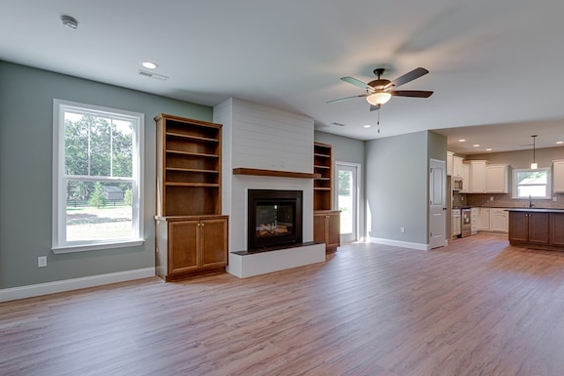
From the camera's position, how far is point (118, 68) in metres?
3.75

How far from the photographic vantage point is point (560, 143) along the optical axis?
833 centimetres

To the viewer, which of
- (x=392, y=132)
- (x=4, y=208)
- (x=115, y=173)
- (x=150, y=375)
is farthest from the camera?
(x=392, y=132)

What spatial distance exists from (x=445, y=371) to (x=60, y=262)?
4.42m

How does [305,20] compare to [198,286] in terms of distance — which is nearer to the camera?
[305,20]

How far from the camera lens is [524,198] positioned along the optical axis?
31.2 feet

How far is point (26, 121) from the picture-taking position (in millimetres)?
3697

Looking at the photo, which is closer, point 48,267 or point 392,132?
point 48,267

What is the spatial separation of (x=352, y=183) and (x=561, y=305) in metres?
5.11

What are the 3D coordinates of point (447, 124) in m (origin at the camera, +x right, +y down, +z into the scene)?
(3.51, -1.34, 6.38)

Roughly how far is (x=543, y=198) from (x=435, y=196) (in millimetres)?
4688

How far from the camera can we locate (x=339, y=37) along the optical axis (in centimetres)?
295

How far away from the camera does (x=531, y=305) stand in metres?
3.43

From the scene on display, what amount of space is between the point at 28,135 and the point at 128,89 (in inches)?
55.0

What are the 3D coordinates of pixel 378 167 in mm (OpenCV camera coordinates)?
(2564, -541, 7993)

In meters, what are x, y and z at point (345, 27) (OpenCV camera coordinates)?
(0.59, -1.47, 2.78)

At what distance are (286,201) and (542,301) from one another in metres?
3.82

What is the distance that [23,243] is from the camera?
364 cm

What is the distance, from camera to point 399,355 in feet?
7.68

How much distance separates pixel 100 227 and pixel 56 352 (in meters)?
2.11

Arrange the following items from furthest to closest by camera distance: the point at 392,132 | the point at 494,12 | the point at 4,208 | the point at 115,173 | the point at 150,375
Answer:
the point at 392,132 > the point at 115,173 > the point at 4,208 > the point at 494,12 > the point at 150,375

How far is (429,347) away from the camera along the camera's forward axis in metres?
2.48
